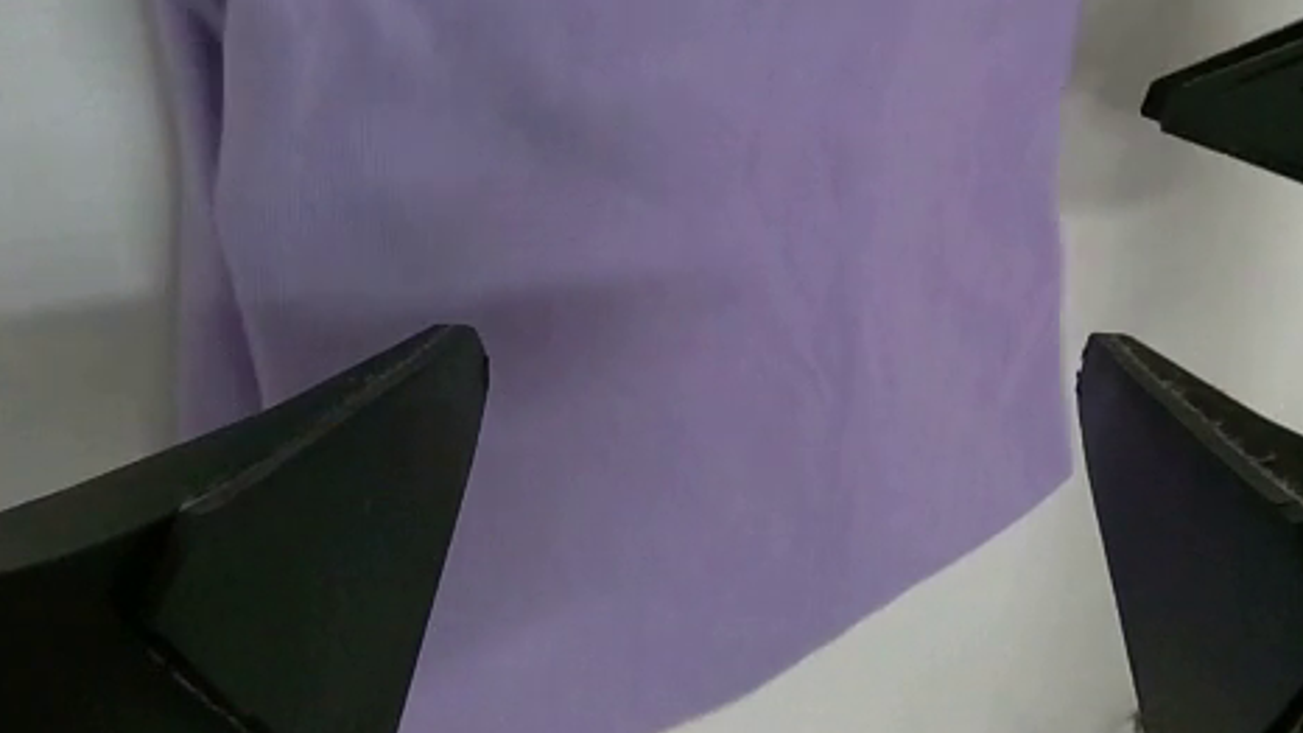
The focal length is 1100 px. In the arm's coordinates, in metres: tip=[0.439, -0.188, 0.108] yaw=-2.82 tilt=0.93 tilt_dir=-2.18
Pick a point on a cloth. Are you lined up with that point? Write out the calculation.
Cloth: pixel (641, 82)
Going straight down, the gripper lands at: (462, 206)
Gap right in the image: about 0.036 m
Gap up in the image: about 0.017 m
Image right, in the arm's axes = (cos(yaw), sin(yaw)) = (cos(-2.82), sin(-2.82)) = (-0.949, -0.316)
Image up, in the arm's axes = (-sin(yaw), cos(yaw)) = (0.316, -0.949)
Move = gap right * image right + gap up * image up = 0.036 * (-0.949, -0.316) + 0.017 * (0.316, -0.949) = (-0.029, -0.028) m
New position = tip + move = (0.439, -0.188) + (-0.029, -0.028) = (0.410, -0.216) m
Distance to move = sqrt((-0.029)^2 + (-0.028)^2) = 0.040 m
Lined up (within 0.02 m)? 0.040 >= 0.02, so no
